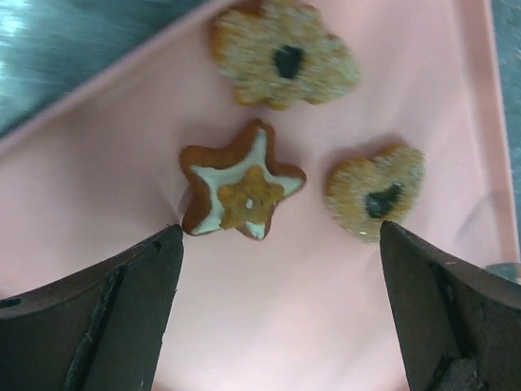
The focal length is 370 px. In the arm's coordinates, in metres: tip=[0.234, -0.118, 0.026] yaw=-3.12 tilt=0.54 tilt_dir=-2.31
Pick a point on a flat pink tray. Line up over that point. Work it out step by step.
Flat pink tray: at (288, 337)
Going straight down, the gripper lands at: (274, 229)
Error right in the picture ≈ 0.012 m
Error up in the picture ≈ -0.085 m
Picture right, in the arm's axes = (cos(yaw), sin(yaw)) = (cos(-3.12), sin(-3.12)) = (-1.000, -0.022)
Picture up, in the arm's axes = (-sin(yaw), cos(yaw)) = (0.022, -1.000)
Move = error right · picture right + error up · picture up = 0.012 · (-1.000, -0.022) + (-0.085) · (0.022, -1.000) = (-0.014, 0.085) m
Target = tip + move = (0.234, -0.118) + (-0.014, 0.085) = (0.220, -0.033) m
Length of the move = √((-0.014)² + 0.085²) = 0.086 m
Lined up already (within 0.02 m)? 0.086 ≥ 0.02, so no
